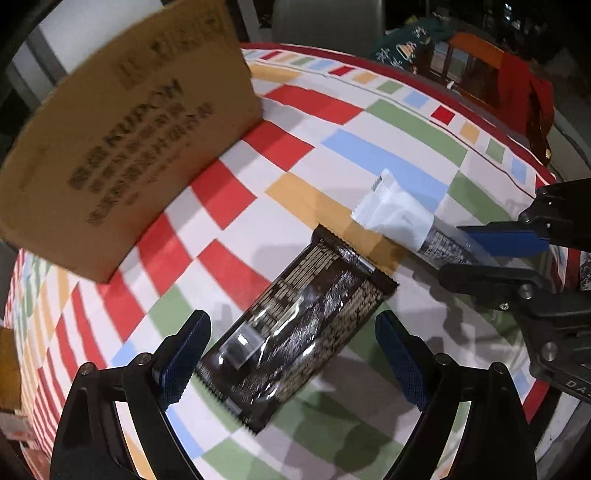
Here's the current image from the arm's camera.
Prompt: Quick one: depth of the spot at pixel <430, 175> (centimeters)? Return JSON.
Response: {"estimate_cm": 15.7}

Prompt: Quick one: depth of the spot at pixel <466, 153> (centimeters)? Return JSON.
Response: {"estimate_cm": 16.0}

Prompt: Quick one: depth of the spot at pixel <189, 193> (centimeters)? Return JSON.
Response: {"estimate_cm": 18.5}

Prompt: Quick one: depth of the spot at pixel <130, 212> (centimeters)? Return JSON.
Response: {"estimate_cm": 15.1}

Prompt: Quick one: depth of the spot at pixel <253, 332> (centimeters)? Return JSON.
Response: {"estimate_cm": 11.6}

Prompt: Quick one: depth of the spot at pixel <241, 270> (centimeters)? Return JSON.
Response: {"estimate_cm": 15.1}

